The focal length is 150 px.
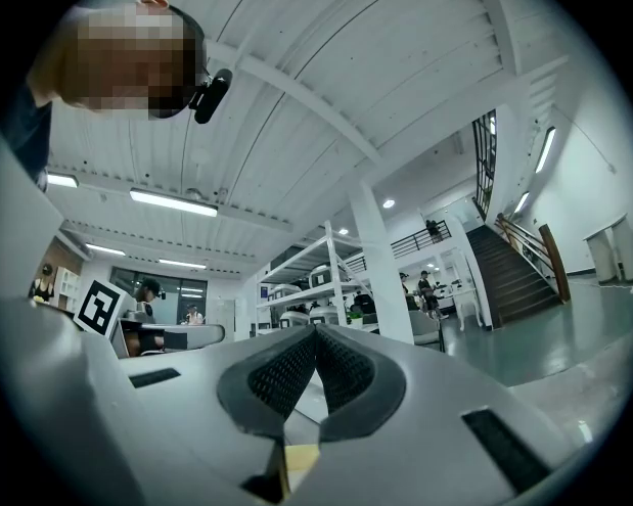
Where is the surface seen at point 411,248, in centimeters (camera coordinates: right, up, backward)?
(400.3, 16.6, -589.8)

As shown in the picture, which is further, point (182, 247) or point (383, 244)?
point (182, 247)

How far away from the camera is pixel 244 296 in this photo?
5064mm

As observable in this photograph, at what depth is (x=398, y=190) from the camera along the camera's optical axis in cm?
510.9

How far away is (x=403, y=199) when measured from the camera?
18.215ft

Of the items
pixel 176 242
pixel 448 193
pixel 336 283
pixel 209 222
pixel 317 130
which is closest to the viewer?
pixel 336 283

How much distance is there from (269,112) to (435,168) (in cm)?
582.2

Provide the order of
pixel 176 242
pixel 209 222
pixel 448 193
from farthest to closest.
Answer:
pixel 448 193
pixel 176 242
pixel 209 222

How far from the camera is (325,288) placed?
4.136ft

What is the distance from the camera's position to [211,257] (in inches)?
137.86

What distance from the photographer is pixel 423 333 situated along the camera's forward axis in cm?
128.7

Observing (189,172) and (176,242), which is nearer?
(189,172)

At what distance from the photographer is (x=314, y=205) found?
94.86 inches

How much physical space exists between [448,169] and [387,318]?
6202 millimetres

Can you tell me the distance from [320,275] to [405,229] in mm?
6226

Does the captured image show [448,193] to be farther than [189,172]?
Yes

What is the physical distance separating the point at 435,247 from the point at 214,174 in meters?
6.84

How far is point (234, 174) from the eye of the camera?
1682 mm

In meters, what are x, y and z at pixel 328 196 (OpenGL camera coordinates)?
(0.178, 0.824, -2.177)

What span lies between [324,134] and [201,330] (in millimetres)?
1831

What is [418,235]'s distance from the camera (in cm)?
583.0

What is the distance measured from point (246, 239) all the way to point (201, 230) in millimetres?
960

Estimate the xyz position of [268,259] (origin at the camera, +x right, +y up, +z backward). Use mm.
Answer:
(-1211, -156, -3800)
